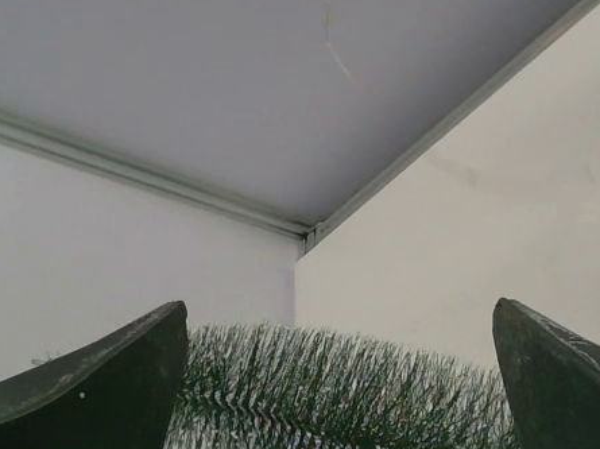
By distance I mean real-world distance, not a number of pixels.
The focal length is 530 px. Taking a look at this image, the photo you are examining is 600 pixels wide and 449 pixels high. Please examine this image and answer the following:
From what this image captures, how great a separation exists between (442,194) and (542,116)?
15.1 cm

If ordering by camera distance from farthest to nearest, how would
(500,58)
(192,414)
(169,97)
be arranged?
(169,97) → (500,58) → (192,414)

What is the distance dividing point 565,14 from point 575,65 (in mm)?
106

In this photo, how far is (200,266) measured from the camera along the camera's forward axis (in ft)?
2.801

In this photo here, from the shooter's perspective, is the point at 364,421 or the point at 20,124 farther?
the point at 20,124

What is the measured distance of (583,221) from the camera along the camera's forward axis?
463 mm

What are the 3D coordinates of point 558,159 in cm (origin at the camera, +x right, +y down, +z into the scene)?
(25.9, -6.5, 50.8)

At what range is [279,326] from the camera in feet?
2.863

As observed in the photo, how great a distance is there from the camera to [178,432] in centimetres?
24.1

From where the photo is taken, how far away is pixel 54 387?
8.9 centimetres

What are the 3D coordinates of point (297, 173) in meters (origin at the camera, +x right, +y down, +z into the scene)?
(-0.003, -0.084, 0.883)

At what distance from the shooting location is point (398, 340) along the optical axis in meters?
0.637

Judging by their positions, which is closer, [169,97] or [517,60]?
[517,60]

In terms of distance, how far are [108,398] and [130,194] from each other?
78.7cm

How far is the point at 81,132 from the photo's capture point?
82.0 cm

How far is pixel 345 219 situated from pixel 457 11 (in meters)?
0.362

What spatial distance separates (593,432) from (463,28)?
2.139ft

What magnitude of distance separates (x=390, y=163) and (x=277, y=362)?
65.5 centimetres

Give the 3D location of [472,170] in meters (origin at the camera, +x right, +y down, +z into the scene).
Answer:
(0.205, -0.064, 0.614)

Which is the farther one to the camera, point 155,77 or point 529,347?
point 155,77

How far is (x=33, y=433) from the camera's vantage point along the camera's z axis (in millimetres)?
78

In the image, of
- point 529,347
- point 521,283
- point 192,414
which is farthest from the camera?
point 521,283

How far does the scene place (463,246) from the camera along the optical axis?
0.589 m
